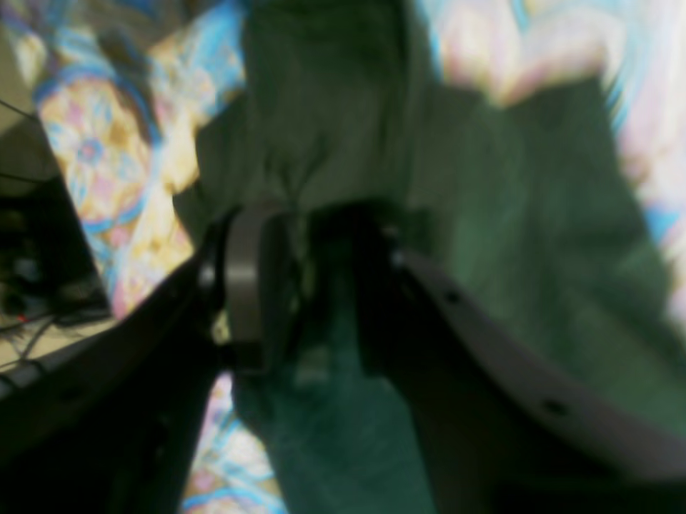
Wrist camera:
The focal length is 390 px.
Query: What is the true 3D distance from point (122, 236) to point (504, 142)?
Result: around 19.3 cm
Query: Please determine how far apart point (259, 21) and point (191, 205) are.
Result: around 9.0 cm
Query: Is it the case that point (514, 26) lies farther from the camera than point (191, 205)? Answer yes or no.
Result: no
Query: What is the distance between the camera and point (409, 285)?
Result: around 9.0 cm
